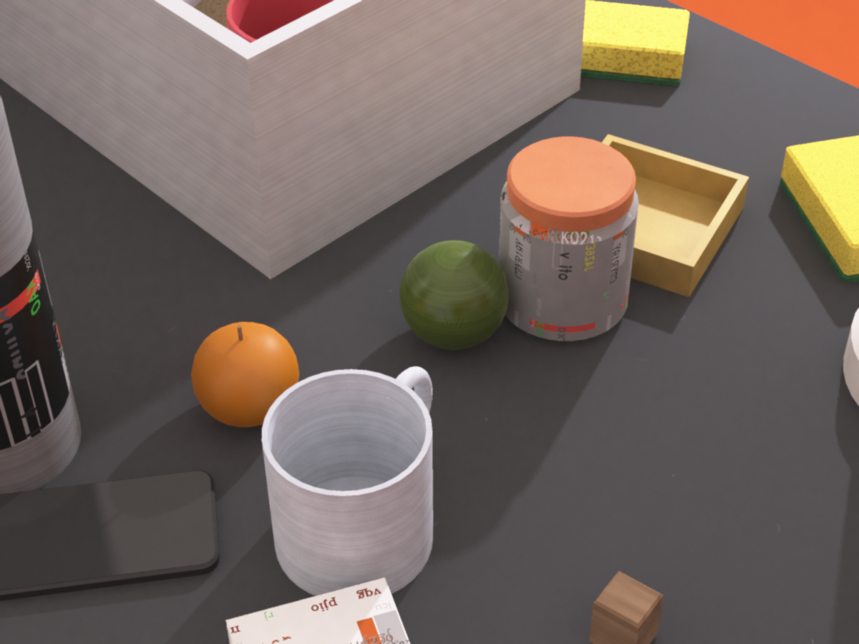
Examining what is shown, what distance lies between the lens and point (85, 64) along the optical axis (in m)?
1.047

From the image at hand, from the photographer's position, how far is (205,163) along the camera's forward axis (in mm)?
989

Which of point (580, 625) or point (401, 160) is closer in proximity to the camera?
point (580, 625)

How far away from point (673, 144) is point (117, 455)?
0.460 m

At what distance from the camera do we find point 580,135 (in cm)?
111.2

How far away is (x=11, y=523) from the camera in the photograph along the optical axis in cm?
84.7

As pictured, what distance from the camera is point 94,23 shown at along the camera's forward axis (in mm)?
1006

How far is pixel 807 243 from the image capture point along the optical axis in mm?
1024

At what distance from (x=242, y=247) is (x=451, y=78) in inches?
7.09

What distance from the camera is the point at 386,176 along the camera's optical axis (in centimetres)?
103.6

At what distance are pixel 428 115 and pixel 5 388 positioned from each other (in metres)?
0.357

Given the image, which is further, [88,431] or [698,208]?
[698,208]

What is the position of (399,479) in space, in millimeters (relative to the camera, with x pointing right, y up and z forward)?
(-15, -78, 764)

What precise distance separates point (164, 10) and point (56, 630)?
371 mm

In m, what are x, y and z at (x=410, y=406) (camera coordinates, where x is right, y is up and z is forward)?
(-0.010, -0.044, 0.811)

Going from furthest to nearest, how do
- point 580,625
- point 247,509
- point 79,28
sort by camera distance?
point 79,28 → point 247,509 → point 580,625

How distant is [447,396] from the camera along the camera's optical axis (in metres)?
0.926
